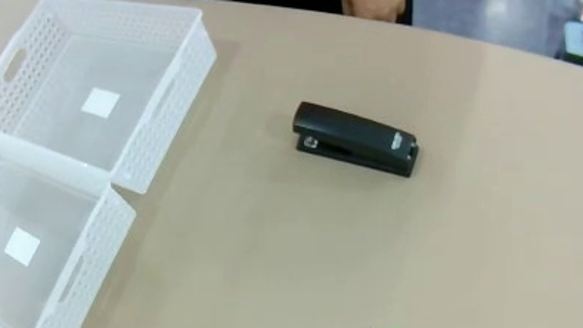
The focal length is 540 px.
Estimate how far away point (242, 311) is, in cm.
49.6
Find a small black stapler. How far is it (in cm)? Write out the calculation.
Location: (332, 133)
Edge pixels: (294, 124), (417, 154)
Apparent size = sqrt((417 - 294)^2 + (154 - 124)^2) = 127 px
True size: about 11.6 cm
Distance = focal length * true size / apparent size = 540 * 11.6 / 127 = 49.3 cm
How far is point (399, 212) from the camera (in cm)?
47.2
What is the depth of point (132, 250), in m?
0.570
